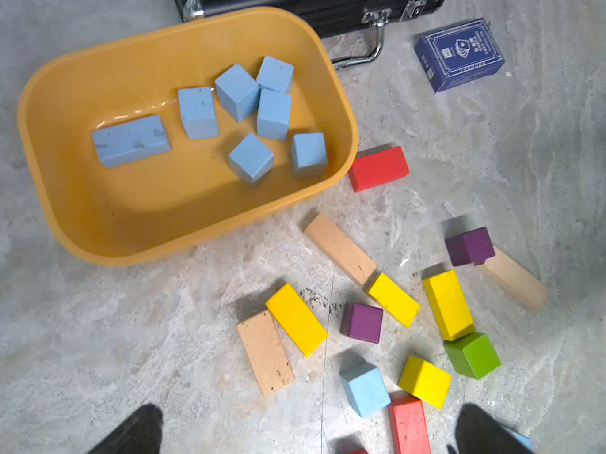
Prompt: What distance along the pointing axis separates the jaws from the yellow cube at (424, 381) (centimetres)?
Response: 12.3 centimetres

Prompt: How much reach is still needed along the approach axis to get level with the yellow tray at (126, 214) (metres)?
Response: 0.197 metres

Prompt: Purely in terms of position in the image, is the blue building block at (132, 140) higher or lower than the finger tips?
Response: Higher

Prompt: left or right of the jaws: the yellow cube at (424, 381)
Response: Right

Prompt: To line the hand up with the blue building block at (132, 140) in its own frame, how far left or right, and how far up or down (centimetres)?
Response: Left: 16.1 centimetres / up: 4.5 centimetres

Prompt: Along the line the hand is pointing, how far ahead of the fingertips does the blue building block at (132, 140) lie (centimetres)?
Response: 22.3 centimetres

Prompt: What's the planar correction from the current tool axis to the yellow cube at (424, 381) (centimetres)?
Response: Right: 10.3 centimetres / down: 13.3 centimetres

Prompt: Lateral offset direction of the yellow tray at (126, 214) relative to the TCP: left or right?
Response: Left

